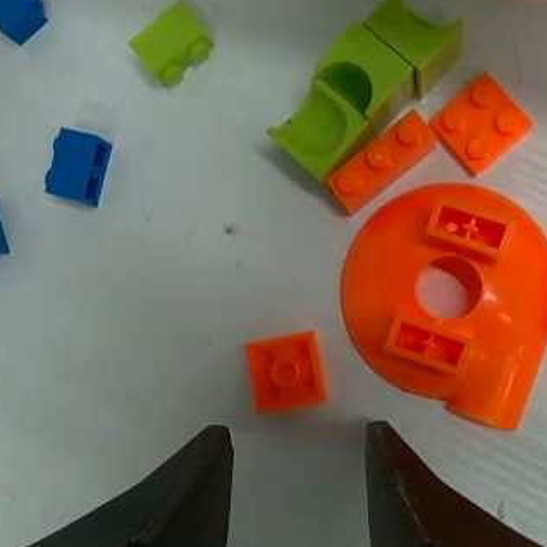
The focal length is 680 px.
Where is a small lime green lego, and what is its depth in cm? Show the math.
Location: (174, 43)
Endpoints: (145, 68), (200, 21)
Apparent size = sqrt((200 - 145)^2 + (68 - 21)^2) = 72 px
True size ≈ 1.6 cm
Distance = focal length * true size / apparent size = 680 * 1.6 / 72 = 15.1 cm
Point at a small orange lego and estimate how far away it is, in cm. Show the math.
Location: (286, 363)
Endpoints: (279, 338), (293, 409)
Apparent size = sqrt((293 - 279)^2 + (409 - 338)^2) = 72 px
True size ≈ 1.6 cm
Distance = focal length * true size / apparent size = 680 * 1.6 / 72 = 15.1 cm
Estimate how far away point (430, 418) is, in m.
0.151
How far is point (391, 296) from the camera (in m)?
0.142
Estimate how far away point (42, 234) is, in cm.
16.5
